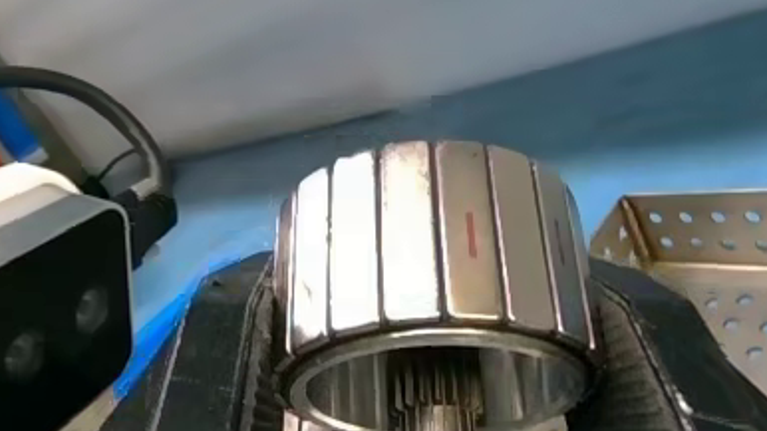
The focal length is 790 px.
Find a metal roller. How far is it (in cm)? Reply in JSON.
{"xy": [434, 288], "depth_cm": 7.2}
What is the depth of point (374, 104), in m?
0.785
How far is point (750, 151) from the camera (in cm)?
40.1
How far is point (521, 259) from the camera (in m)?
0.076
